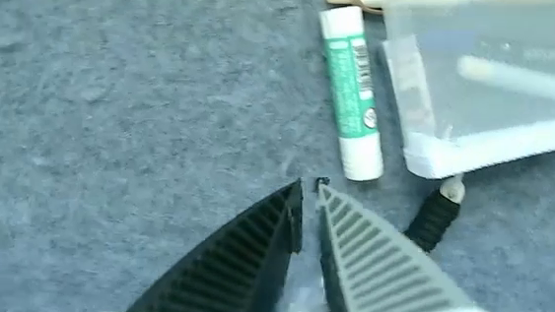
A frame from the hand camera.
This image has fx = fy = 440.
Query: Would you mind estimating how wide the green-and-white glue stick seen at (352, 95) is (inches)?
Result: Just about 0.7 in.
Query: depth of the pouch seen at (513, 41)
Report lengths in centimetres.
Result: Close to 22.4 cm.
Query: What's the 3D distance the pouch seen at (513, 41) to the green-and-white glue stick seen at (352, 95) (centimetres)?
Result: Looks like 8.7 cm.
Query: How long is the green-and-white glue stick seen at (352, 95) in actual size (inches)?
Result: My estimate is 3.3 in.
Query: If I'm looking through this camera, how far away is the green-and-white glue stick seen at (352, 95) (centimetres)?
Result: About 20.9 cm from the camera.
